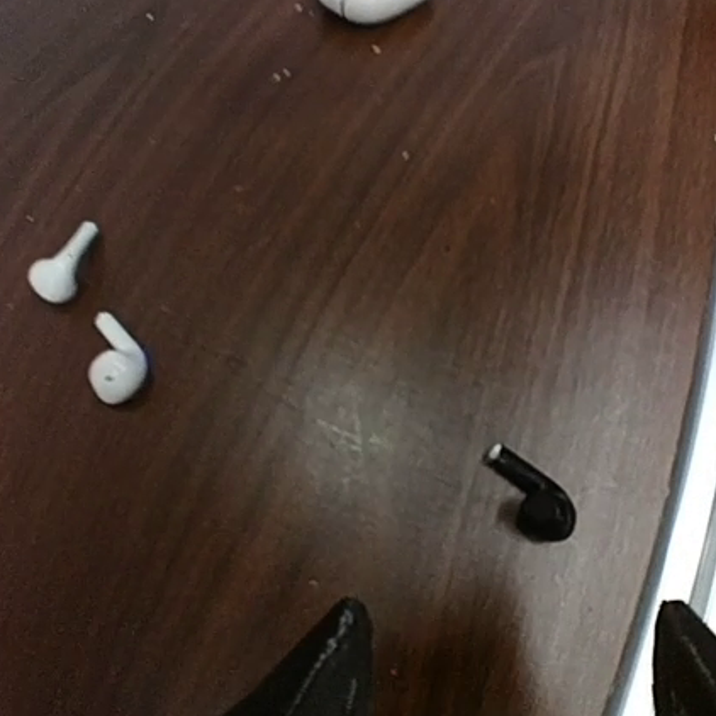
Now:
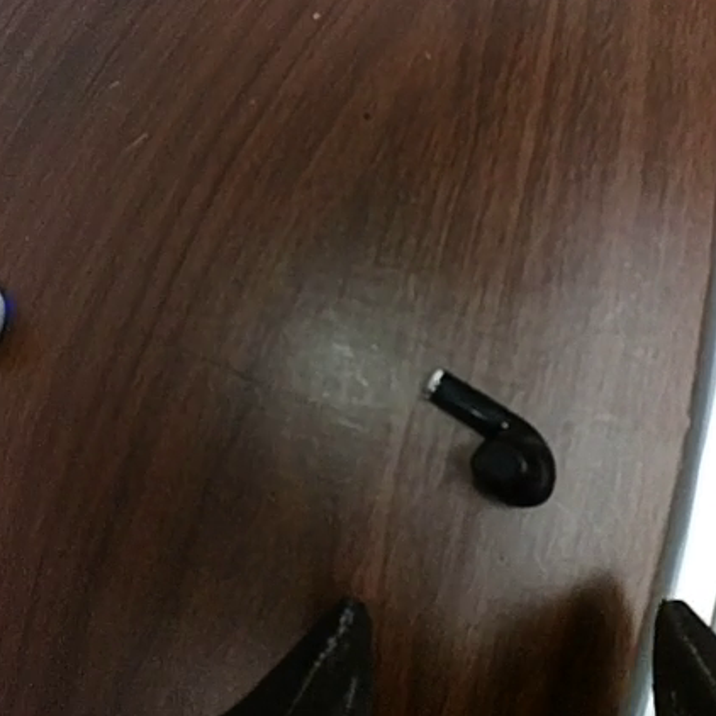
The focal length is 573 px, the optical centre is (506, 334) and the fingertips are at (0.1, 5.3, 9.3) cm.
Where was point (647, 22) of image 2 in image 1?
[659, 179]
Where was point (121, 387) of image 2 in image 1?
[252, 436]
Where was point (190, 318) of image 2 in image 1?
[311, 389]
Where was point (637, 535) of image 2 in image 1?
[628, 568]
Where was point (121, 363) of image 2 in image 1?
[252, 418]
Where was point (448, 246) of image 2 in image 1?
[506, 356]
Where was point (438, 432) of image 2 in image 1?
[494, 487]
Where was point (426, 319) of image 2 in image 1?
[489, 408]
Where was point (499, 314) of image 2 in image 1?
[540, 407]
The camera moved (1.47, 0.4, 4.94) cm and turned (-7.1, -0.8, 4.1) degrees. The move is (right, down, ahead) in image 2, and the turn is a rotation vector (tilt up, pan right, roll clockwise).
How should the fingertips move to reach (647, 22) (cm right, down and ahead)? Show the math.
Match in image 1: (659, 179)
Lens distortion: too large to triangulate
Depth ≈ 15.2 cm
Right of the camera ≈ 4.3 cm
Down from the camera ≈ -9.4 cm
From the fingertips = (right, down, depth) - fingertips = (4.3, -9.4, 15.2) - (0.1, 5.3, 9.3) = (4.2, -14.7, 5.9) cm
Between the fingers? no
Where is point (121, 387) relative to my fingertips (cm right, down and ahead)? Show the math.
Match in image 1: (252, 436)
Lens distortion: too large to triangulate
Depth ≈ 10.4 cm
Right of the camera ≈ -8.3 cm
Down from the camera ≈ 1.1 cm
From the fingertips = (right, down, depth) - fingertips = (-8.3, 1.1, 10.4) - (0.1, 5.3, 9.3) = (-8.4, -4.2, 1.1) cm
Between the fingers? no
